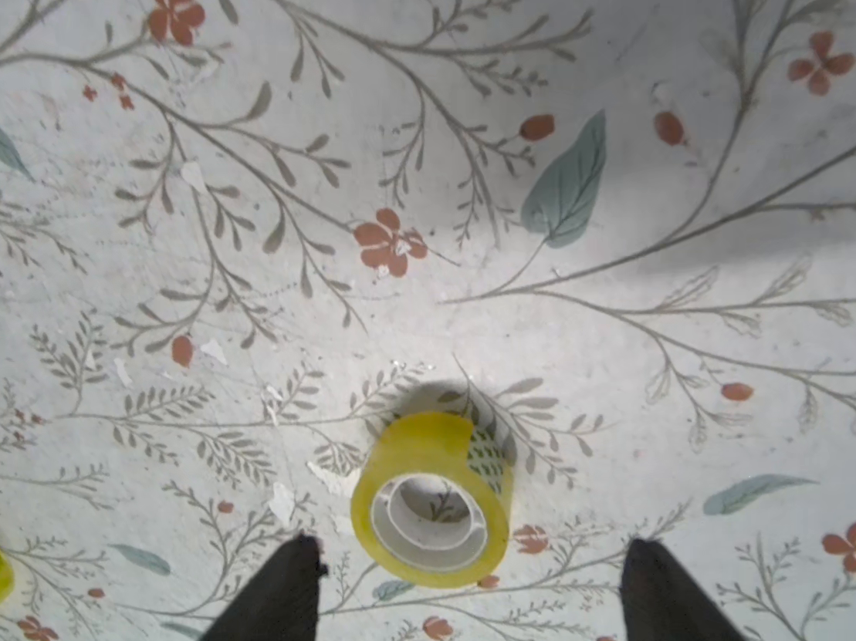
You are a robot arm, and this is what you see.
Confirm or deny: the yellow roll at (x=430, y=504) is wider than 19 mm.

Yep

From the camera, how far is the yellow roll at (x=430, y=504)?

That's 0.176 m.

